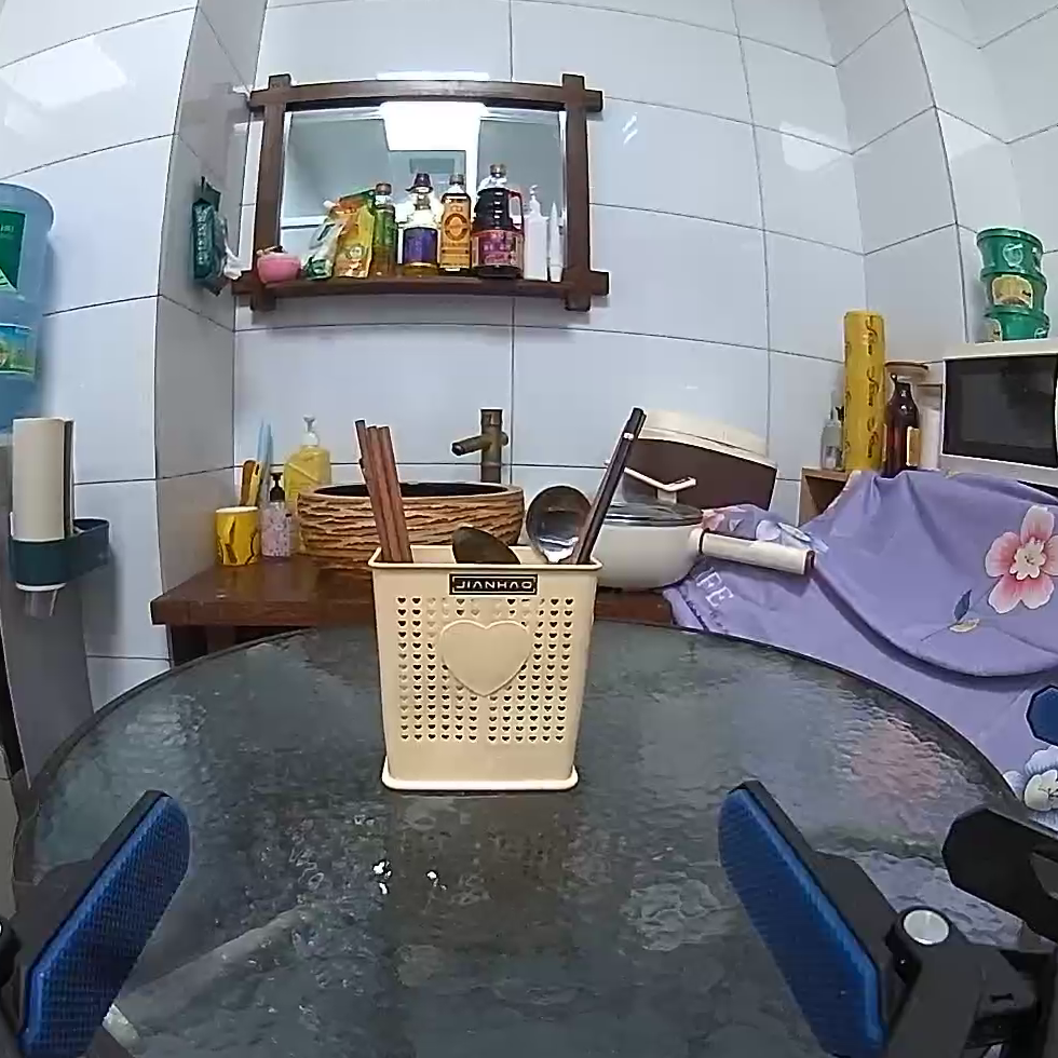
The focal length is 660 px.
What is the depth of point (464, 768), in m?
0.435
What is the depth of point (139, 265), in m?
0.879
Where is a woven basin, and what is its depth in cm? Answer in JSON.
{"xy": [339, 534], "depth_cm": 99.7}
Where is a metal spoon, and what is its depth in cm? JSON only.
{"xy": [555, 515], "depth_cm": 44.7}
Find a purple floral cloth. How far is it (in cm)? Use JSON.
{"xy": [963, 593], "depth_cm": 79.1}
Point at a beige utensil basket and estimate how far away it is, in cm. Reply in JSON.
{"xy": [484, 651], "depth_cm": 41.1}
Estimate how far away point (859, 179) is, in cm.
118.0
